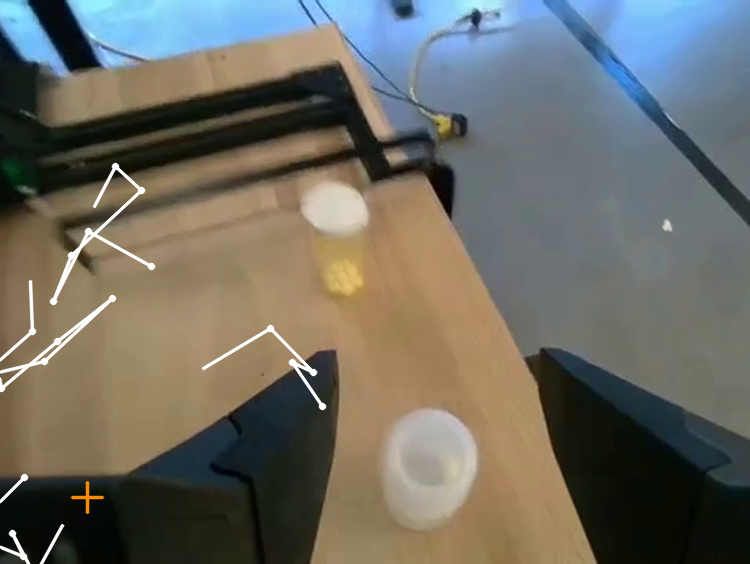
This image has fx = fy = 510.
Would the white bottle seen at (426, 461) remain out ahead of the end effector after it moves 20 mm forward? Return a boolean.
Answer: true
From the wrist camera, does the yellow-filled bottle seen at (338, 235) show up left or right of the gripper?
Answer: left
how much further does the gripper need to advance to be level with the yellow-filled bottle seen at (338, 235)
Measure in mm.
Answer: 116 mm
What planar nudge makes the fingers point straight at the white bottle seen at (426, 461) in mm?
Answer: left 1 mm, down 58 mm
